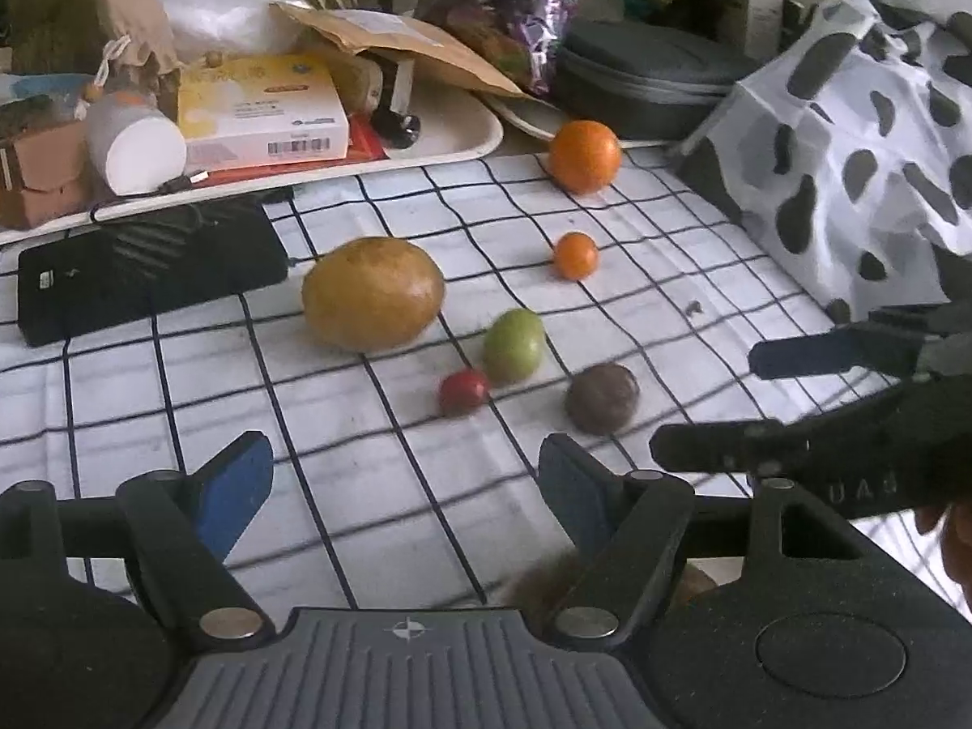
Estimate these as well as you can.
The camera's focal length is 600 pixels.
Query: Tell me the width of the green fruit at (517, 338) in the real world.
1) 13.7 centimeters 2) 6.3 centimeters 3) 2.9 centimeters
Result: 3
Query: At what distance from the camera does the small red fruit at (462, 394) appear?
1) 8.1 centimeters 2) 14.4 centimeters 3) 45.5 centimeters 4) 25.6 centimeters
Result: 4
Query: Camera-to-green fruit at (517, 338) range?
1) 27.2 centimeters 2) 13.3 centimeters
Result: 1
